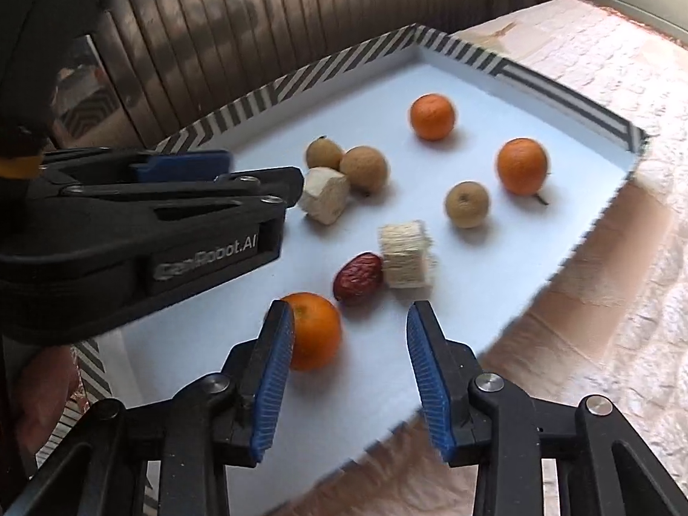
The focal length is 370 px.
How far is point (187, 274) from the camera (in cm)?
7.7
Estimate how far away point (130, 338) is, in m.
0.176
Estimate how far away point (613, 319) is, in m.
0.144
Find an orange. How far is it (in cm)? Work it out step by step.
Location: (316, 316)
Opposite edges: (309, 293), (318, 368)
Size in pixels = sqrt((318 - 309)^2 + (368 - 293)^2) = 76 px
Real size ≈ 3.1 cm
Distance from the camera = focal length * real size / size in pixels = 370 * 3.1 / 76 = 15.1 cm
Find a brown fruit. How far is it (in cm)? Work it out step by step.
Location: (359, 278)
Opposite edges: (346, 263), (371, 294)
Size in pixels = sqrt((371 - 346)^2 + (294 - 263)^2) = 40 px
Real size ≈ 1.8 cm
Distance from the camera = focal length * real size / size in pixels = 370 * 1.8 / 40 = 16.6 cm
